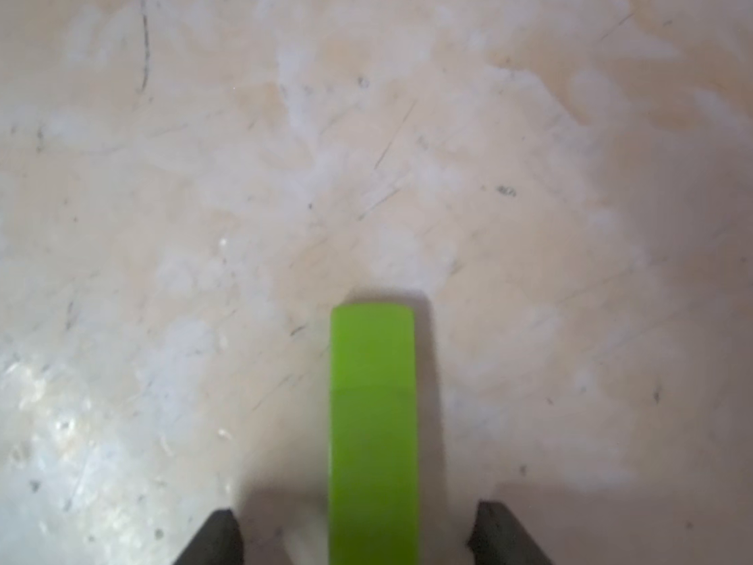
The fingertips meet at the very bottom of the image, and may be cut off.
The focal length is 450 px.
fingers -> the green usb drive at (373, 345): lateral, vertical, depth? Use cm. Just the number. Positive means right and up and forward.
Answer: [0.4, 3.5, 1.7]
